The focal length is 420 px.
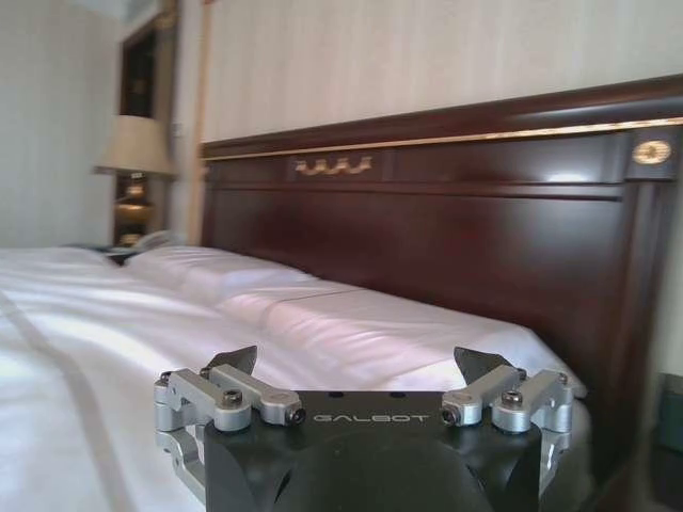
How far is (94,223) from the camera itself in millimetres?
3335

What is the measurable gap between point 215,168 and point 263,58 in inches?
21.72

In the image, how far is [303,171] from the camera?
1.527 m

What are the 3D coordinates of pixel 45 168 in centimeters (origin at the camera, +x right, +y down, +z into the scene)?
(-216.4, -67.9, 306.5)

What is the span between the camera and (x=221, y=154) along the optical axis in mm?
1935

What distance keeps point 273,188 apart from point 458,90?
818 mm

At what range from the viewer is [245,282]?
4.351ft

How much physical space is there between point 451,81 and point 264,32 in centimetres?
104.7

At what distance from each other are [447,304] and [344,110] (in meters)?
0.765

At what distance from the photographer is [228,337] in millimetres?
545

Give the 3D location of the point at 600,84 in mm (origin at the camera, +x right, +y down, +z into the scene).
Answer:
(558, -371, 878)

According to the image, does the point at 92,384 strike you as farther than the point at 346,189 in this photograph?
No

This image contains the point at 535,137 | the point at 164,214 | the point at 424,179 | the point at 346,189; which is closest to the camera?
the point at 535,137

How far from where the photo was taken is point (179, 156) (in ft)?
7.971

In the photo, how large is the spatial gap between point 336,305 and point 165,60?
7.698ft

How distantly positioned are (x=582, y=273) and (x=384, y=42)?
91.6 cm

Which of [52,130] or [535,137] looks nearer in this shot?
[535,137]

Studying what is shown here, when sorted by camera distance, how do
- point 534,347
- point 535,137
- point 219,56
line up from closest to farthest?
point 534,347, point 535,137, point 219,56

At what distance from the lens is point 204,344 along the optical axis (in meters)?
0.504

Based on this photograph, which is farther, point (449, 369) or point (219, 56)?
point (219, 56)

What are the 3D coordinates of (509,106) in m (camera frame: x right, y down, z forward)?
(0.400, -0.356, 0.963)

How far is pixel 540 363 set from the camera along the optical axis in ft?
2.693

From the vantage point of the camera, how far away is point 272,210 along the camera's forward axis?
168.6 centimetres
